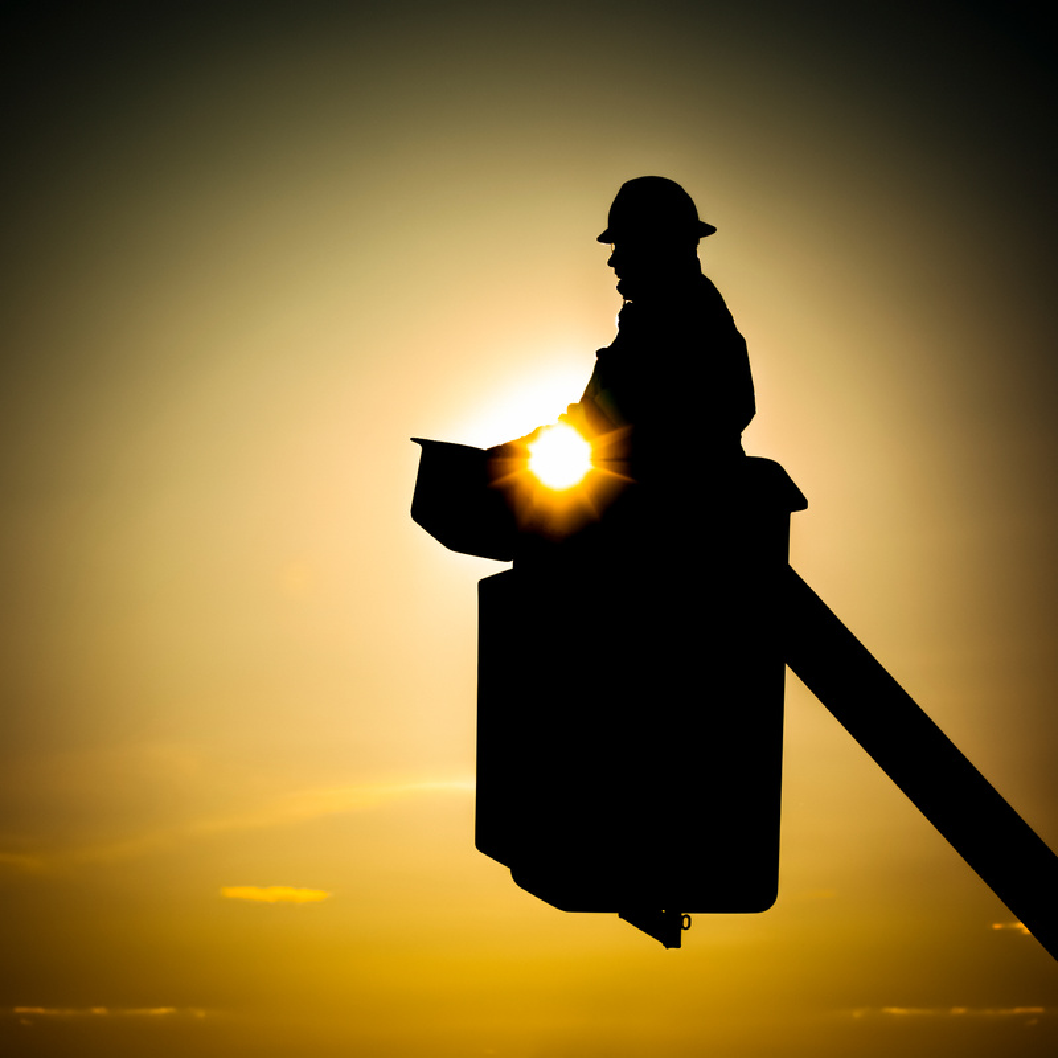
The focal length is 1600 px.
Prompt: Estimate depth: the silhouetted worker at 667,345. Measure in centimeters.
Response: 399.8

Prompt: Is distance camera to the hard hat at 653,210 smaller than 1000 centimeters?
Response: Yes

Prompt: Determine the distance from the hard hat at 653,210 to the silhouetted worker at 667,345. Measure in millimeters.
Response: 379

